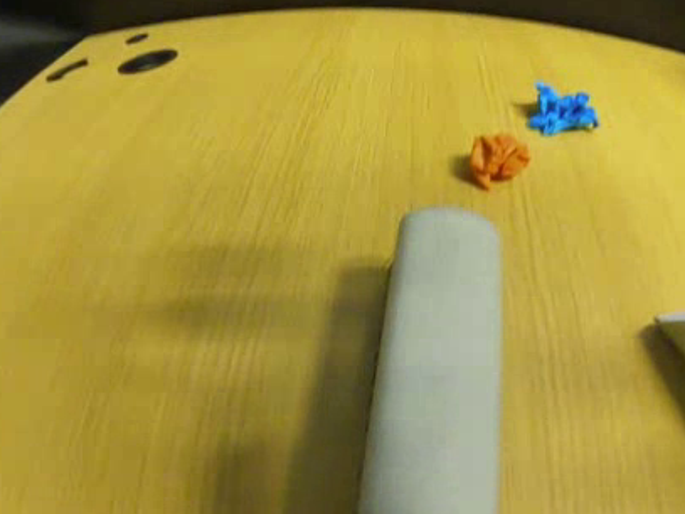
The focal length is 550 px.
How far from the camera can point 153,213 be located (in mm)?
281

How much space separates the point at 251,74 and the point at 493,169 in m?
0.22

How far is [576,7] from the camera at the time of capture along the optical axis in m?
0.49

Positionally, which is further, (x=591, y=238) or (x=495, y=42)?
(x=495, y=42)

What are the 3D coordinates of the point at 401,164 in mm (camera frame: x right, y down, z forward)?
(32, -61, 301)

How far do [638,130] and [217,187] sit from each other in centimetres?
28.8

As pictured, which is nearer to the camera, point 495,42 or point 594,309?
point 594,309

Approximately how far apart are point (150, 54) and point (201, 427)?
42.1 cm

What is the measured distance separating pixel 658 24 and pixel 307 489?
2.034 ft

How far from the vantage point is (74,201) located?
0.976 feet

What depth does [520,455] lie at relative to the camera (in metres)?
0.17

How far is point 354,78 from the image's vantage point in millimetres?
384

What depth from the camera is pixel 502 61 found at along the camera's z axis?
412mm

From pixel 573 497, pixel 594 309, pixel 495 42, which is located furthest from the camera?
pixel 495 42

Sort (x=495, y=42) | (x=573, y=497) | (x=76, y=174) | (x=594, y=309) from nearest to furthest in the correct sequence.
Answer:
(x=573, y=497)
(x=594, y=309)
(x=76, y=174)
(x=495, y=42)

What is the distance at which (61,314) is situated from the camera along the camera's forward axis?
0.23 metres

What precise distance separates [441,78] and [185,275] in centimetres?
25.8

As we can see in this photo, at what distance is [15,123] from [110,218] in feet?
0.73

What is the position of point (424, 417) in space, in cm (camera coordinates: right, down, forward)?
(2.1, 4.6, 13.0)

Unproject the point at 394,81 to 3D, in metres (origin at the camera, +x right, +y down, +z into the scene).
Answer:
(0.035, -0.149, 0.378)

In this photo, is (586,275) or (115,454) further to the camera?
(586,275)

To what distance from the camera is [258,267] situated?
9.66 inches

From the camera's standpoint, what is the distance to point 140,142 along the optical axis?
1.108 feet
